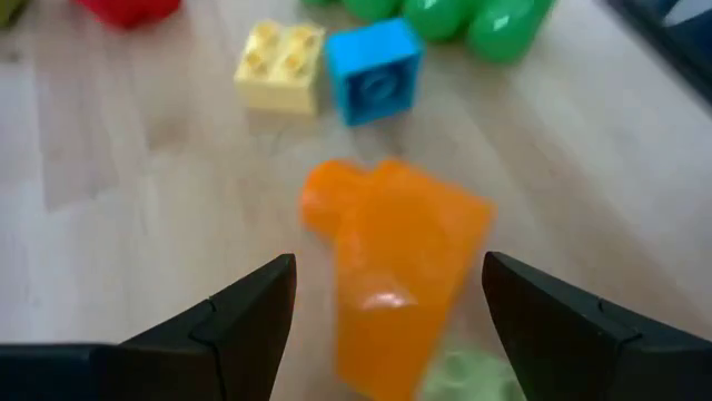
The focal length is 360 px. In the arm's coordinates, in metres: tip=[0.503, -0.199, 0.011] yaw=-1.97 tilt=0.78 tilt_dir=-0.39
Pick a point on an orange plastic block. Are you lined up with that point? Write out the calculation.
Orange plastic block: at (404, 223)
Where the gripper would land if lowered vertically: (392, 266)
Offset right in the picture ~ 0.003 m
Offset up in the picture ~ 0.010 m
Picture right, in the arm's axes = (cos(yaw), sin(yaw)) = (cos(-1.97), sin(-1.97)) = (-0.389, -0.921)
Picture up, in the arm's axes = (-sin(yaw), cos(yaw)) = (0.921, -0.389)
Move = offset right * picture right + offset up * picture up = 0.003 * (-0.389, -0.921) + 0.010 * (0.921, -0.389) = (0.008, -0.007) m
Target = tip + move = (0.503, -0.199) + (0.008, -0.007) = (0.511, -0.206) m
Length of the move = sqrt(0.008**2 + (-0.007)**2) = 0.011 m
Lined up (within 0.02 m)? 0.011 < 0.02, so yes
